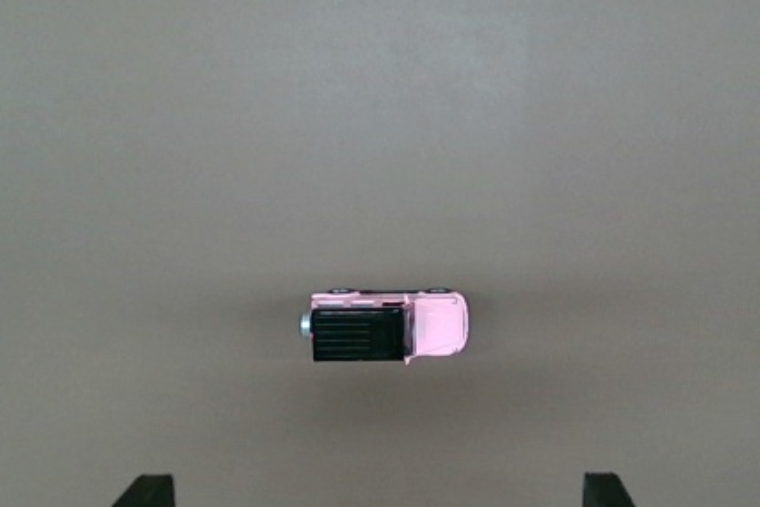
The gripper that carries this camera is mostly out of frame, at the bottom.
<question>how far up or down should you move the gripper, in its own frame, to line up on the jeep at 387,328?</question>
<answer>47 millimetres down</answer>
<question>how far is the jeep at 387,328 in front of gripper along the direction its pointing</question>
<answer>Around 358 millimetres</answer>
